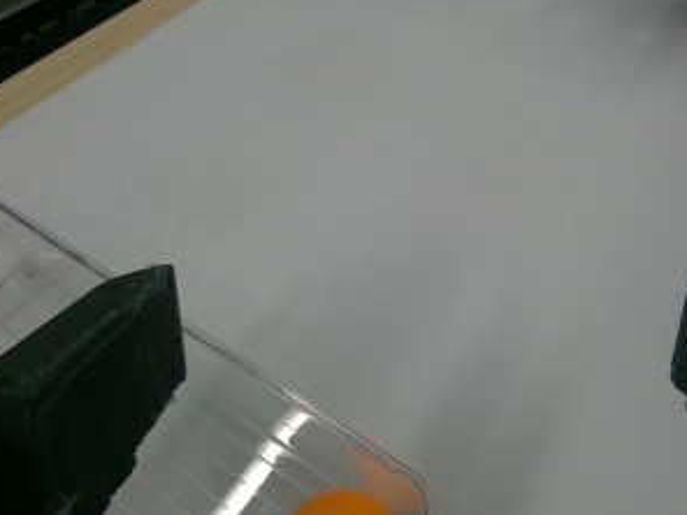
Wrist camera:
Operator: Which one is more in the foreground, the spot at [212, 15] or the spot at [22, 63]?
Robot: The spot at [212, 15]
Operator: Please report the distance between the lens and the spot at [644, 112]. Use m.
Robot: Approx. 0.305 m
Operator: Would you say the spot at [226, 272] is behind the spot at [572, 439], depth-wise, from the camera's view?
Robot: Yes
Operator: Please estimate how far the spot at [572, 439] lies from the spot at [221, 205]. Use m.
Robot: Approx. 0.222 m
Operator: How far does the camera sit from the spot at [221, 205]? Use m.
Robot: Approx. 0.304 m
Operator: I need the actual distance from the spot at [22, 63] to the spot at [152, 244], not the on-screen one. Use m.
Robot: Approx. 1.892 m
